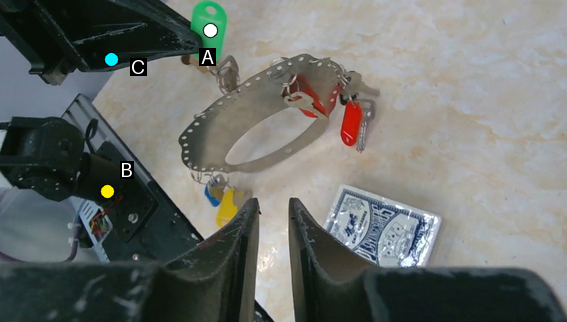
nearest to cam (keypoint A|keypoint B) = keypoint A
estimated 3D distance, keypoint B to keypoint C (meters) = 0.28
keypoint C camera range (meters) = 0.21
